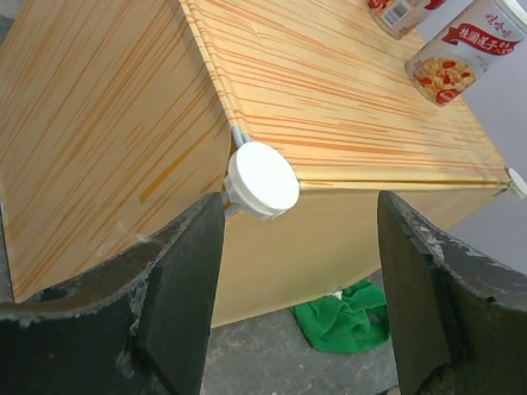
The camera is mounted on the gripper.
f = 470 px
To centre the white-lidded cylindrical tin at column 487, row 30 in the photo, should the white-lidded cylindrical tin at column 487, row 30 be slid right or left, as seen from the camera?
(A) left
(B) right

A

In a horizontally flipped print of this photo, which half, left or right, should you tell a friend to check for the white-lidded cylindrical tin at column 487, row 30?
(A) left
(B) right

A

